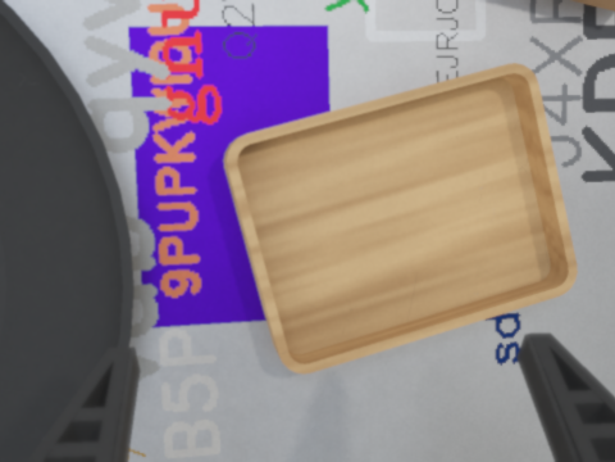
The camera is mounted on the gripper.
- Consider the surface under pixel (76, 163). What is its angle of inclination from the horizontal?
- ~23 deg.
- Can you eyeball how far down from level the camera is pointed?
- ~78 deg.
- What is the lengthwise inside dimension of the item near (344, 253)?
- ~0.069 m.
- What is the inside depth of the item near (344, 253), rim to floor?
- ~0.008 m.
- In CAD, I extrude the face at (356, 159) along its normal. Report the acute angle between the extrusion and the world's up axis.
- ~0 deg.
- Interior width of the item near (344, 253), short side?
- ~0.051 m.
